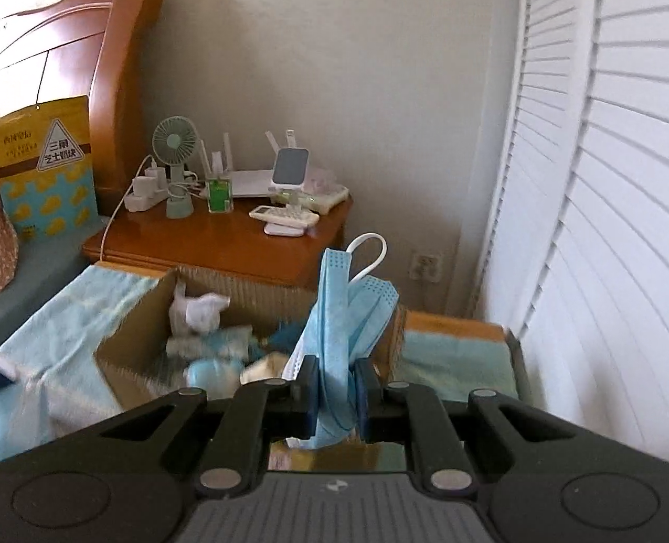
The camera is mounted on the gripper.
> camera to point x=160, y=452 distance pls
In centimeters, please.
around 5.9 centimeters
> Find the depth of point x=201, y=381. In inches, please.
around 10.7 inches
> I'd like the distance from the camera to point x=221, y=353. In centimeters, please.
around 31.1 centimeters
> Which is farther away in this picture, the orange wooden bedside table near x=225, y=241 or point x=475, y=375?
the orange wooden bedside table near x=225, y=241
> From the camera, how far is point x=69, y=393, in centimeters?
around 29.8 centimeters
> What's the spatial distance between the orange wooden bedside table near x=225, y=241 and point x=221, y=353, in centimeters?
around 41.0 centimeters
